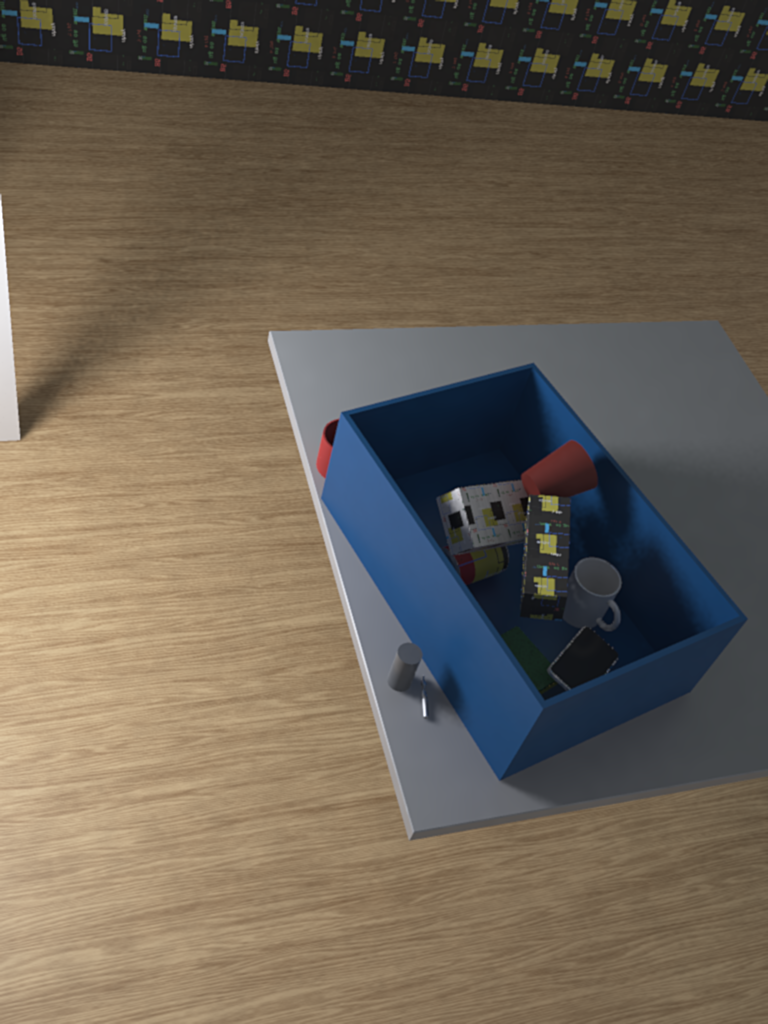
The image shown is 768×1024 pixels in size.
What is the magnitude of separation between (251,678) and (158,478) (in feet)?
2.189

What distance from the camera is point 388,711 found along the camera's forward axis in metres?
1.699

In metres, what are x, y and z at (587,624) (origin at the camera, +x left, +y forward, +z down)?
(-0.349, 1.868, 0.193)

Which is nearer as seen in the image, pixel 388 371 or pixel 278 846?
pixel 388 371

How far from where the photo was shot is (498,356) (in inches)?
90.81

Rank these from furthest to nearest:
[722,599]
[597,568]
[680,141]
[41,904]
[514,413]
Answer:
[680,141]
[41,904]
[514,413]
[597,568]
[722,599]

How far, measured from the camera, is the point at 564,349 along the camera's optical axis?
236.6cm

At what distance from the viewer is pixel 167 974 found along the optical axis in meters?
2.151

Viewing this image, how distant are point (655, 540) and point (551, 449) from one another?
0.281 metres

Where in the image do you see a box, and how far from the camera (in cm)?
[484,516], 177.5 cm

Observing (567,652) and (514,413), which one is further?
(514,413)

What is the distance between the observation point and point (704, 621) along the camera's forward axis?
1.746 metres

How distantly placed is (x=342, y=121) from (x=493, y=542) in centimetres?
302.4

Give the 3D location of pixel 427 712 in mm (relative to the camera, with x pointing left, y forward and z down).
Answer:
(-68, 1703, 314)

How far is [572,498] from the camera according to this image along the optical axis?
6.435 ft

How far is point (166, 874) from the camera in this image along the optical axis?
7.468 ft

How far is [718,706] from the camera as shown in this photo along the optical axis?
183.0 centimetres

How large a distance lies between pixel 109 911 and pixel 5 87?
309.7cm
